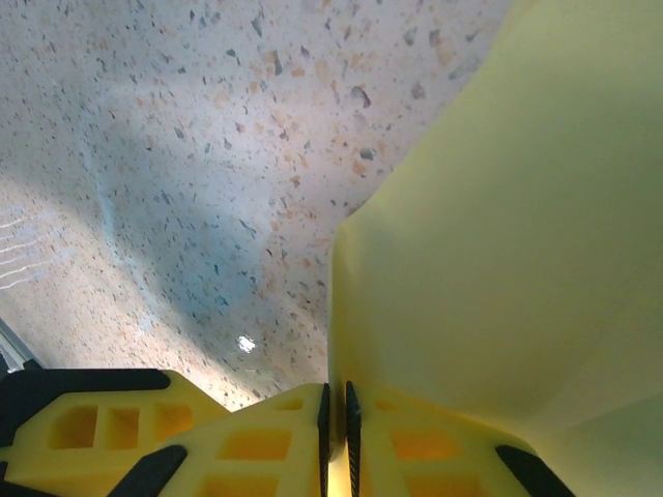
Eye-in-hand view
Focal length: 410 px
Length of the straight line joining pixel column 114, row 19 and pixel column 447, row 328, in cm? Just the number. 12.3
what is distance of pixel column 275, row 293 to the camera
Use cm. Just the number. 11.4
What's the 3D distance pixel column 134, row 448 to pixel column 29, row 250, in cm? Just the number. 24.6
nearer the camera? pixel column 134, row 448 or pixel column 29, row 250 pixel column 134, row 448
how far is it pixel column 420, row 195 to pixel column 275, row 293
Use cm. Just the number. 5.7
